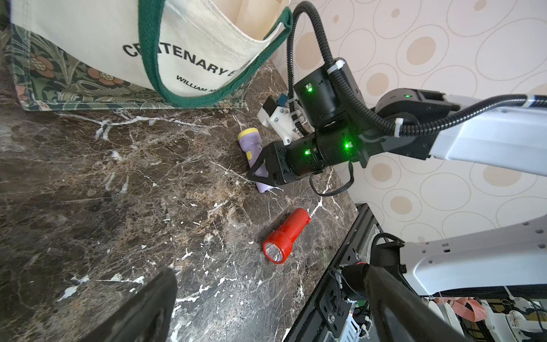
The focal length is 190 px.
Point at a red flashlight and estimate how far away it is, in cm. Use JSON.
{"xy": [278, 244], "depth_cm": 31.3}
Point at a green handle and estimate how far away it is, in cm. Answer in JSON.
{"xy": [147, 24], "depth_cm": 15.0}
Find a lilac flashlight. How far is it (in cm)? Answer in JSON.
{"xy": [249, 138], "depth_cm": 38.2}
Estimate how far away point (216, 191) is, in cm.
32.8
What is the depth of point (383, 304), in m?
0.08
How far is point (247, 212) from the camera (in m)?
0.35
